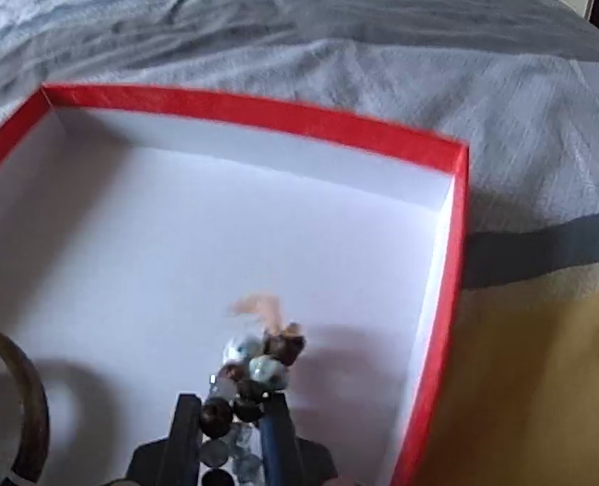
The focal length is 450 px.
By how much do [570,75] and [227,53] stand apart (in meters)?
0.265

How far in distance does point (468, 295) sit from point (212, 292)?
0.096 meters

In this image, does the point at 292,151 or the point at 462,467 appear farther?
the point at 292,151

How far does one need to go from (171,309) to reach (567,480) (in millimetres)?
155

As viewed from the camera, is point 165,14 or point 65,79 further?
point 165,14

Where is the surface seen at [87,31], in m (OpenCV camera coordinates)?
(-0.189, -0.206, 0.350)

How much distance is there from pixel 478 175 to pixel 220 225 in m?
0.122

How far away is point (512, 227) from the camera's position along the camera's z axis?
177 millimetres

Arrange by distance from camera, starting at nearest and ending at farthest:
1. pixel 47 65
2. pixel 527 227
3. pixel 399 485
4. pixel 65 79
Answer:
1. pixel 399 485
2. pixel 527 227
3. pixel 65 79
4. pixel 47 65

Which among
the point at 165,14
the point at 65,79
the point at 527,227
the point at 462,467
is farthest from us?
the point at 165,14

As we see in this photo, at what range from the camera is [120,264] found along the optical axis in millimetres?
172

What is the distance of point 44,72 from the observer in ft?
0.980

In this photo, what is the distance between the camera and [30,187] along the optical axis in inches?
7.83

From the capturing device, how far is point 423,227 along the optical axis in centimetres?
17.9

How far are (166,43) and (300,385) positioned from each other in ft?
0.904

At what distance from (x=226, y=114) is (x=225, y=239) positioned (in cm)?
5.4

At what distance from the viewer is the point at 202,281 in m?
0.167

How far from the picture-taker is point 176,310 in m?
0.159

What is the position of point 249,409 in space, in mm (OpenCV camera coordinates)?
(-12, 43, 109)

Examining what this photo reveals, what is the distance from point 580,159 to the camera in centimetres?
21.1

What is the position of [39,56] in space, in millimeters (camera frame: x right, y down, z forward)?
(-224, -176, 325)

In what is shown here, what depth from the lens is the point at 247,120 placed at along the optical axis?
0.181m

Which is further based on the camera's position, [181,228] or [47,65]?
[47,65]
